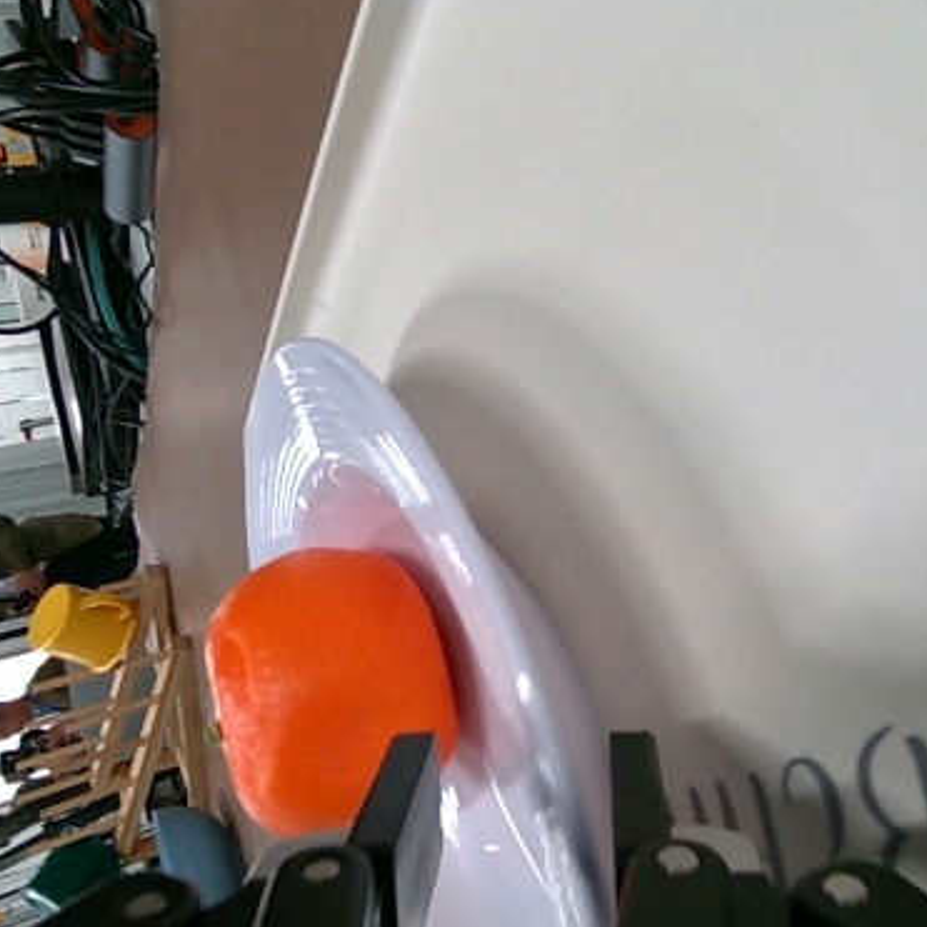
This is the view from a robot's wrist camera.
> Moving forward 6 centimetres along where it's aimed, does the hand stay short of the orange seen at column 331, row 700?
No.
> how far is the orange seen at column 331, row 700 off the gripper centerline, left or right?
4.4 centimetres left.
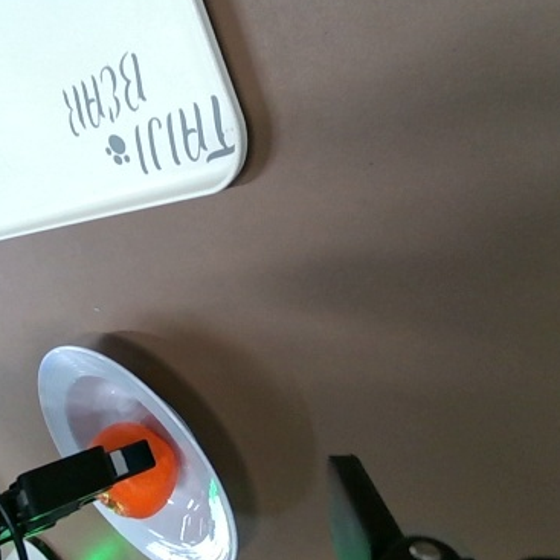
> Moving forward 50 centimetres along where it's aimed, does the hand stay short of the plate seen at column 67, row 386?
No.
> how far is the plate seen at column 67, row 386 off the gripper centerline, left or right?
9.3 centimetres left.
